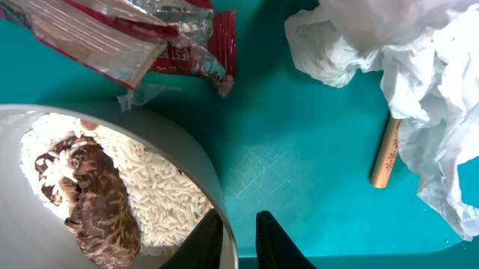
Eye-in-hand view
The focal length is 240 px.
[request] Sighting down the gripper, is the crumpled white paper napkin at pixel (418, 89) within 30 mm of that line? (Y/N)
[reply] N.
[request] With 50 mm more along my pointing direction, would I still be short of the wooden chopstick? (Y/N)
[reply] N.
[request] how far till the fingertips are even with the crumpled white paper napkin
Measure in millimetres. Roughly is fine. Reply in plain English.
[reply] Only counting the approach direction, the crumpled white paper napkin is forward of the fingertip plane by 12 mm.
[request] Estimate the left/right move needed to align the gripper with the wooden chopstick. Measure in millimetres. Roughly is fine. Reply in plain English.
[reply] Compared with the fingertips, the wooden chopstick sits off to the side by 72 mm to the right.
[request] If I'm looking through this camera, how far away is the teal tray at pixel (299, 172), in millimetres? Roughly is fine. Reply in plain English.
[reply] The camera is separated from the teal tray by 128 mm.
